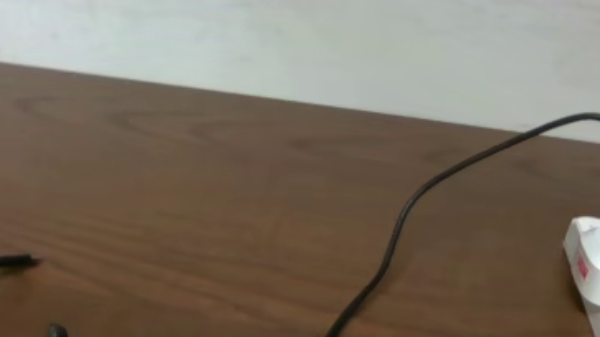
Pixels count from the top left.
Pixel (x=380, y=276) and pixel (x=200, y=99) differ in depth, and the closer of them is pixel (x=380, y=276).
In camera coordinates, pixel (x=134, y=200) has a depth of 0.45 meters.
The picture puts pixel (x=577, y=288) at a depth of 0.36 meters.
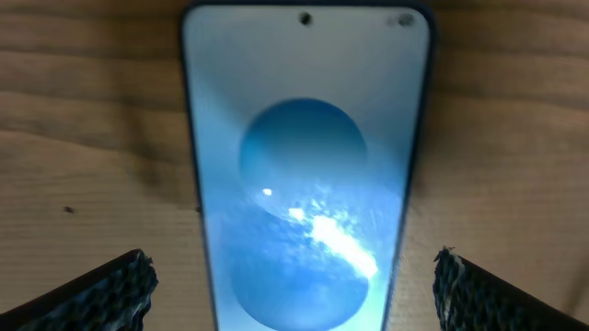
Pixel (x=133, y=74) and pixel (x=75, y=245) differ in depth, and the closer of them is pixel (x=133, y=74).
In camera coordinates, pixel (x=440, y=180) has a depth of 0.11 meters.
The picture puts pixel (x=471, y=110) at a depth of 0.10 meters.
